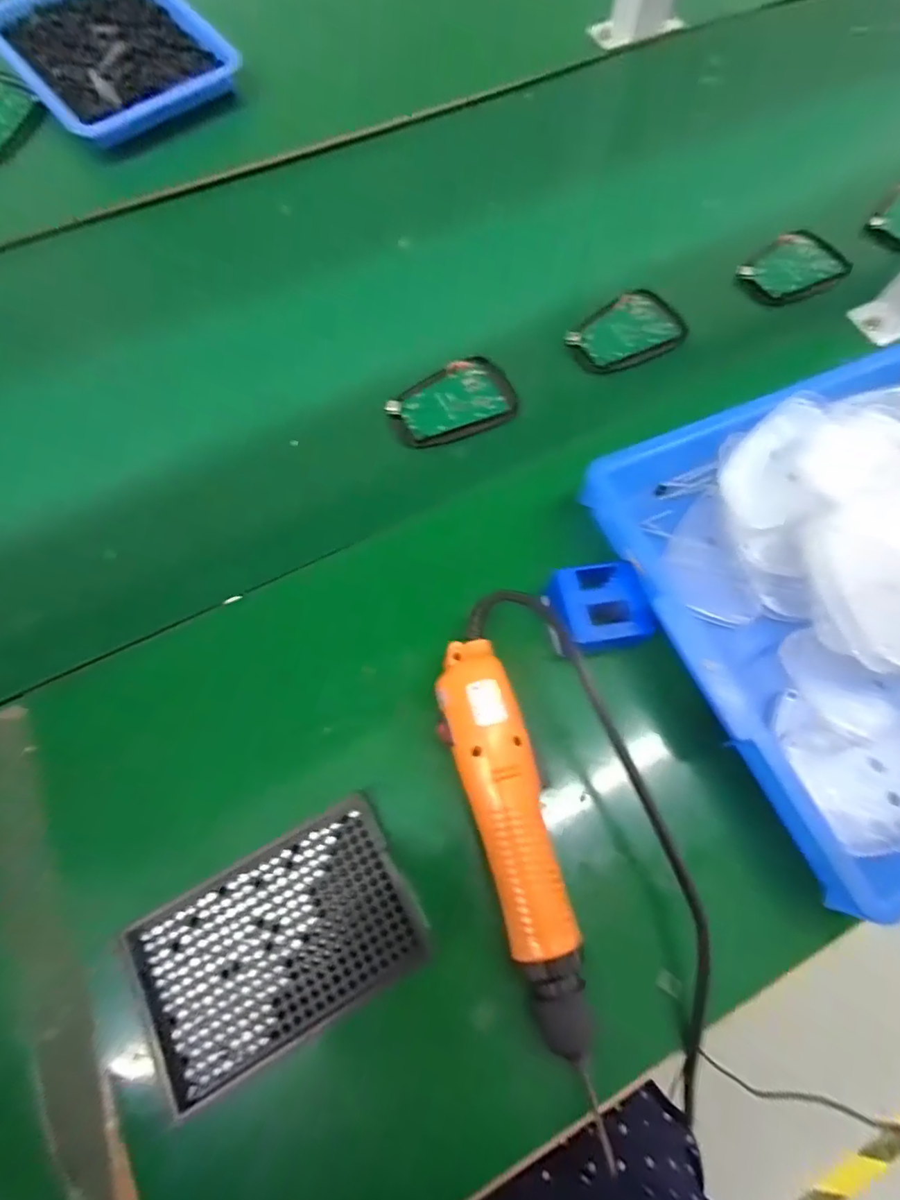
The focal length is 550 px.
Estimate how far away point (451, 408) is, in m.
0.429
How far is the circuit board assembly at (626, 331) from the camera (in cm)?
46.4
